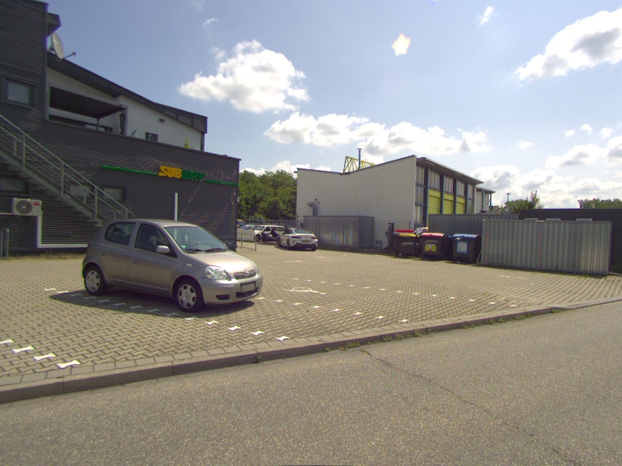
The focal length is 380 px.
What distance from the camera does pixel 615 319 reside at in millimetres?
7445

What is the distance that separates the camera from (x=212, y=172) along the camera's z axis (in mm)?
19478

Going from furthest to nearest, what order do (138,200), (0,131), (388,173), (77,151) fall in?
1. (388,173)
2. (138,200)
3. (77,151)
4. (0,131)

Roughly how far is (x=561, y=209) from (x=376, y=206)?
1200 centimetres

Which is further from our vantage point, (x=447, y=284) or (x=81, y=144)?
(x=81, y=144)

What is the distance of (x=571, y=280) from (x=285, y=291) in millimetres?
10898

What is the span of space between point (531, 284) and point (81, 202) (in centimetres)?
1537

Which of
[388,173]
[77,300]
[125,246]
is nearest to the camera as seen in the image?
[77,300]

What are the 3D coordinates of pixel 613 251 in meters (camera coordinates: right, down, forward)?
(14.18, 0.82, 17.73)

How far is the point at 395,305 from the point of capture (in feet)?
24.6

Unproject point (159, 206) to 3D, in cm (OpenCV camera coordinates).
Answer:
(-685, -116, 1746)

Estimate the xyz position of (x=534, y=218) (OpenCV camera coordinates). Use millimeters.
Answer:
(10317, -637, 17519)

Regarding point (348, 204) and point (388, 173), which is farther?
point (348, 204)

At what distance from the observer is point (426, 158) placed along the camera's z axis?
27.2 metres

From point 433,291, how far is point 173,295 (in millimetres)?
6020

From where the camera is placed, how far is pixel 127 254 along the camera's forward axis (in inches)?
277

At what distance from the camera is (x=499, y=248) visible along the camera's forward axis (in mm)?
18550

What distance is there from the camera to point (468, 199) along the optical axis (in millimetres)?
37909

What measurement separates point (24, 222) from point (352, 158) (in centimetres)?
2256

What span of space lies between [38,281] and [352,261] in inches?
430

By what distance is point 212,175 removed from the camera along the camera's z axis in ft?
64.0

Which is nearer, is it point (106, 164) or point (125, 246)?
point (125, 246)

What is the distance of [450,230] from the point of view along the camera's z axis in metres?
22.7
